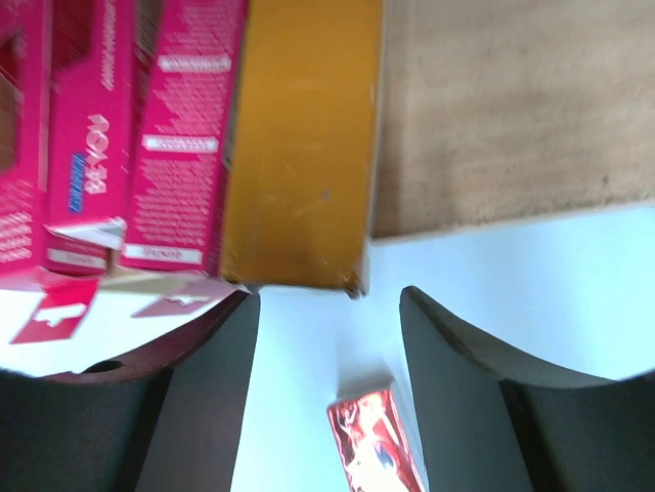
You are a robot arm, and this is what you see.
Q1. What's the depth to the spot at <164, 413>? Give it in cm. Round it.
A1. 7

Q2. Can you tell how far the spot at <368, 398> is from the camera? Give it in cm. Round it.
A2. 31

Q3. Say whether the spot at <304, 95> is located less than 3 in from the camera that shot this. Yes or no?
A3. no

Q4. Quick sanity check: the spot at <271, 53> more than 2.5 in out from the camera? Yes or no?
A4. yes

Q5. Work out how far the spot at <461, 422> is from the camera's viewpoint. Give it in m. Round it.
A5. 0.08

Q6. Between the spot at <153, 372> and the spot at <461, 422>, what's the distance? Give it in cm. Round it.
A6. 6

